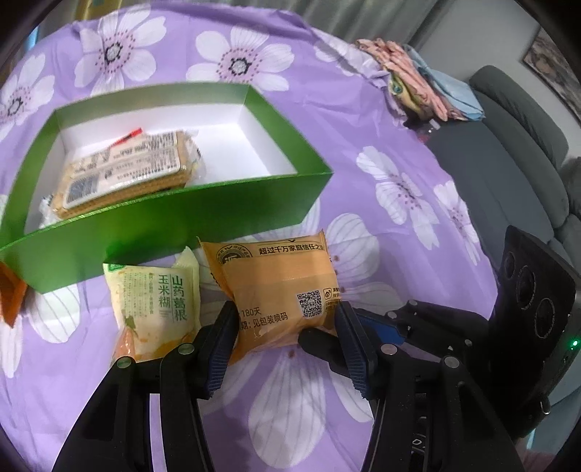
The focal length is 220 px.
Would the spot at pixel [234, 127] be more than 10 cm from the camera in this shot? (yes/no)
yes
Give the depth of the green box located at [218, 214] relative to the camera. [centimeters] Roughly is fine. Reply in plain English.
The estimated depth of the green box located at [218, 214] from the camera is 15 cm.
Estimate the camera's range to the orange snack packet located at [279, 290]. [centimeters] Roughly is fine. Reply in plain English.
The depth of the orange snack packet located at [279, 290] is 12 cm.
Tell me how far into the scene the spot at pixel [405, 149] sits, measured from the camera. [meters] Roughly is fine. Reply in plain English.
Relative to the camera, the spot at pixel [405, 149] sits at a depth of 0.56 m.
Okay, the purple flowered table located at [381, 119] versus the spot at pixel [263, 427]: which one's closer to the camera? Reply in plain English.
Measured from the camera, the closer of the purple flowered table located at [381, 119] and the spot at pixel [263, 427] is the spot at pixel [263, 427].
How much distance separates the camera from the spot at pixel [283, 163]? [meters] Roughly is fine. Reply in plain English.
The spot at pixel [283, 163] appears at a camera distance of 0.23 m.
